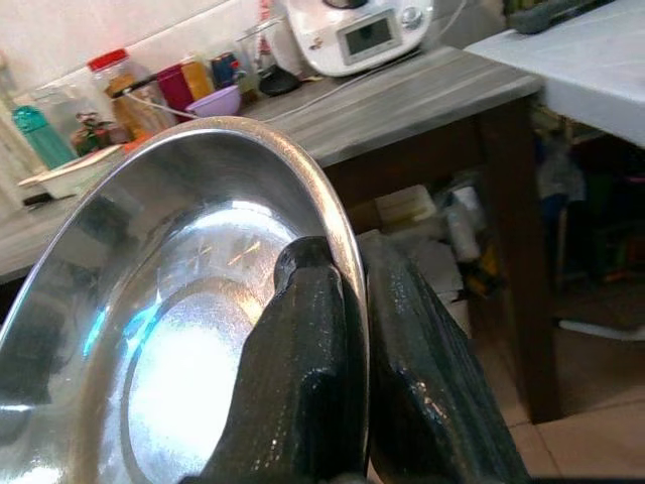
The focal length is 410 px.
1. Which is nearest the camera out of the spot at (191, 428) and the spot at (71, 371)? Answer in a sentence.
Looking at the spot at (191, 428) and the spot at (71, 371), what sits nearer the lens is the spot at (191, 428).
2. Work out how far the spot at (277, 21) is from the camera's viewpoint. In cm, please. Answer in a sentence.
In camera coordinates, the spot at (277, 21) has a depth of 99.8 centimetres.
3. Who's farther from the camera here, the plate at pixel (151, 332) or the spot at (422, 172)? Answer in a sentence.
Of the plate at pixel (151, 332) and the spot at (422, 172), the more distant from the viewpoint is the spot at (422, 172).
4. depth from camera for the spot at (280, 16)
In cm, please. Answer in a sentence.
The distance from the camera to the spot at (280, 16) is 100.8 centimetres.
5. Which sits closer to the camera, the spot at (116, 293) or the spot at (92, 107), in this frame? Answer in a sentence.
Comparing how far the spot at (116, 293) and the spot at (92, 107) are from the camera, the nearer is the spot at (116, 293).
